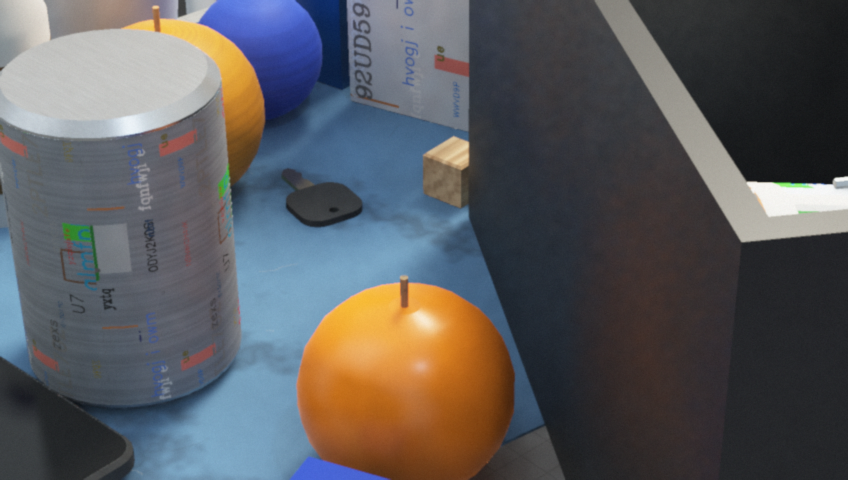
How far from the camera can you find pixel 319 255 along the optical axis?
683mm

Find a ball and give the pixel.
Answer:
(272, 47)

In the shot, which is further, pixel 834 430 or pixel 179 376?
pixel 179 376

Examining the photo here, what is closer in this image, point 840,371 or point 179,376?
point 840,371

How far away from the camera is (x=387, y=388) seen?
52.2cm

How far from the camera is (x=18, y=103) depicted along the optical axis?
0.55 meters

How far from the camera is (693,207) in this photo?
15.60 inches

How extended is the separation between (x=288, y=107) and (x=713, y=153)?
387 mm

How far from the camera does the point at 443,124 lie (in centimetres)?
77.0

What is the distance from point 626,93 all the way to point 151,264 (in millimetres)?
191

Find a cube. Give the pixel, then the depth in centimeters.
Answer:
(447, 172), 70.6 centimeters

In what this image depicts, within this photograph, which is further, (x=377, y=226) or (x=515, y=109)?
(x=377, y=226)

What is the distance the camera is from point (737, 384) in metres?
0.38

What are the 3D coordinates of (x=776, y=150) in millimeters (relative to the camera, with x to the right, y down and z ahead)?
(139, -35, 703)

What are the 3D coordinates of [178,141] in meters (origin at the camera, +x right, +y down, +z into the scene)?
(-0.076, -0.031, 0.554)

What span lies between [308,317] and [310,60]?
0.15 m

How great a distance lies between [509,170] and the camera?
0.61m

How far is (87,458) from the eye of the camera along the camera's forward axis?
22.25 inches

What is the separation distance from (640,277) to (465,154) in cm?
26.7
